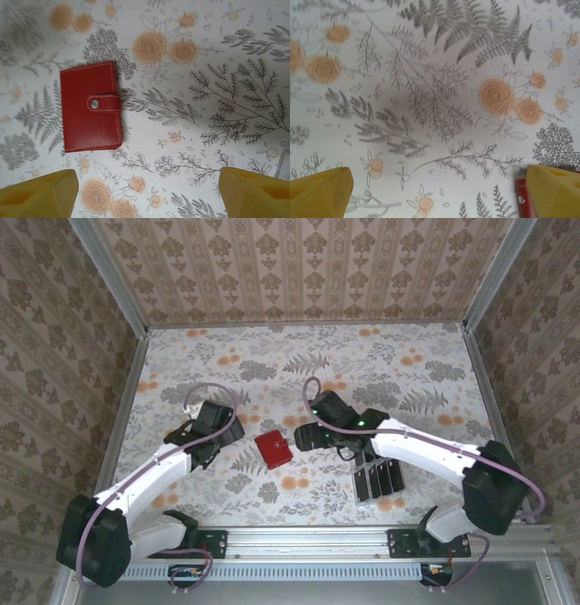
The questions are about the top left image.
Tell me the sideways offset of the card holder near column 92, row 111 relative to the end effector. I need it in mm. A rough figure will do.
64 to the left
Report the distance the card holder near column 92, row 111 lies ahead of the fingertips along the gripper's heading. I need it in mm. A rough figure will do.
120
